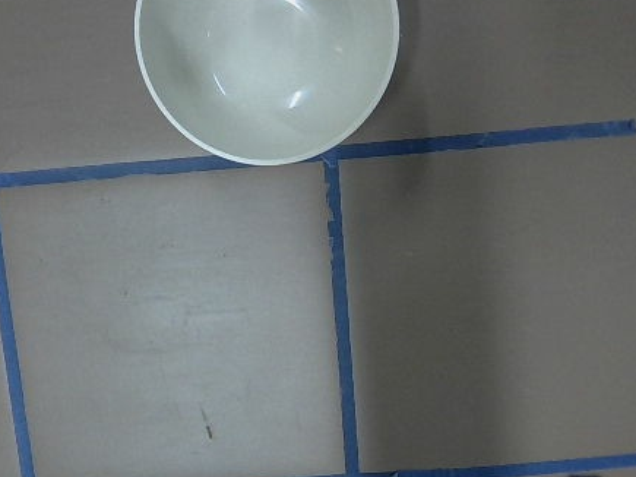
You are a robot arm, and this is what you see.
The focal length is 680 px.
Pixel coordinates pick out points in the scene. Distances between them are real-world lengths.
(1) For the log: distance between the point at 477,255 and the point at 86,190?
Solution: about 10.8 in
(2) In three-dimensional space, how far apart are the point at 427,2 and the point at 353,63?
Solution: about 2.7 in
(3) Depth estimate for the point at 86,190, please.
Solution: about 18.4 in
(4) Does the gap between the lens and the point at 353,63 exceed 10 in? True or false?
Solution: true
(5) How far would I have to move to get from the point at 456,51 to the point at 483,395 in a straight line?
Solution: about 9.5 in
